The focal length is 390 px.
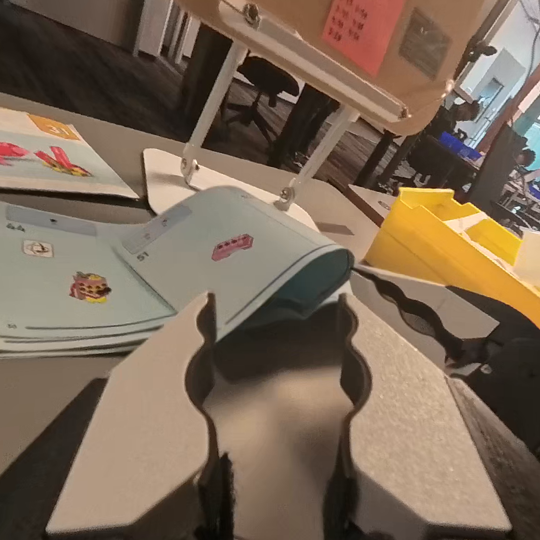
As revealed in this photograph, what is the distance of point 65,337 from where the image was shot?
0.209 metres

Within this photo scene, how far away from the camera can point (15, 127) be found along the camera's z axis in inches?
14.37

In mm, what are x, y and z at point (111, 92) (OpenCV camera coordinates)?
(-1013, -1080, 2785)

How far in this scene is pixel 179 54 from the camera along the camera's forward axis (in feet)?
14.687

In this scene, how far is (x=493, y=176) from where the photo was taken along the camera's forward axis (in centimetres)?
217.9

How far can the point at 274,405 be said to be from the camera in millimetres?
237

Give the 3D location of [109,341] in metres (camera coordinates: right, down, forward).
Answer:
(-0.091, 0.044, 0.219)

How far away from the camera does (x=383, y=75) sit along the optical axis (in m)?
0.424

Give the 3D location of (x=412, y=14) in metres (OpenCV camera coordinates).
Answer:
(0.138, -0.234, 0.416)

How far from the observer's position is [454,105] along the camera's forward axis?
383.1 cm

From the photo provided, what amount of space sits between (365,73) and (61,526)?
0.437 metres

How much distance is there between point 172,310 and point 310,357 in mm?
112

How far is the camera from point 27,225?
273 millimetres

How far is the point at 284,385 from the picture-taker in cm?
25.7
